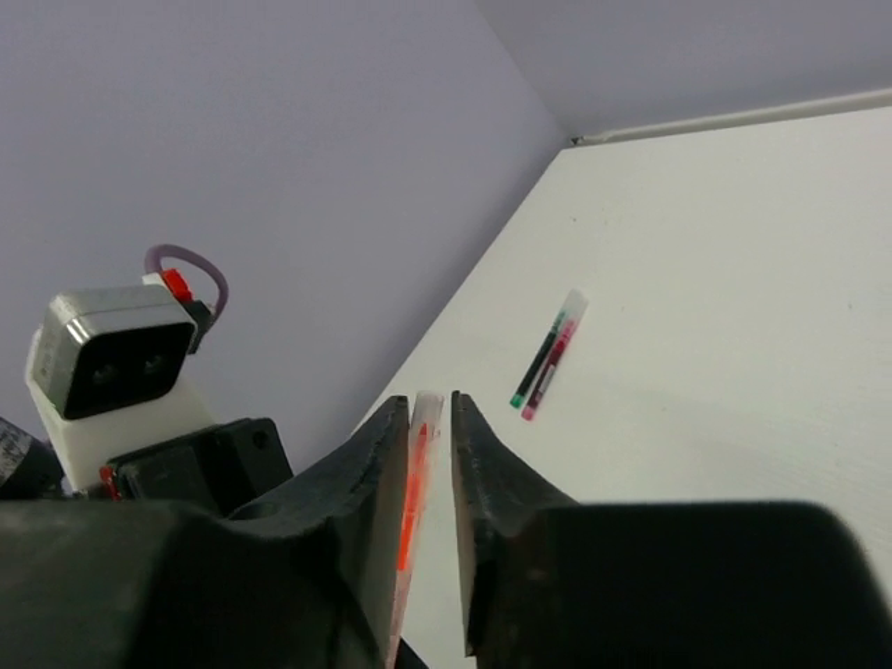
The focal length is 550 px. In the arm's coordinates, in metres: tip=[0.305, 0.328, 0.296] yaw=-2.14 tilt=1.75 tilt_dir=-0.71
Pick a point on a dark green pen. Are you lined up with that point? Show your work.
Dark green pen: at (542, 353)
Spot straight below the gripper: below the picture
Gap right in the picture: about -0.074 m
Gap up in the picture: about 0.325 m
Picture right, in the arm's axes = (cos(yaw), sin(yaw)) = (cos(-2.14), sin(-2.14)) = (-0.539, -0.842)
Picture up, in the arm's axes = (-sin(yaw), cos(yaw)) = (0.842, -0.539)
Move = gap right * picture right + gap up * picture up = -0.074 * (-0.539, -0.842) + 0.325 * (0.842, -0.539) = (0.314, -0.113) m
Goal = tip + move = (0.305, 0.328) + (0.314, -0.113) = (0.619, 0.215) m
Length of the move = sqrt(0.314^2 + (-0.113)^2) = 0.334 m
Lined up (within 0.02 m)? 0.334 >= 0.02, so no
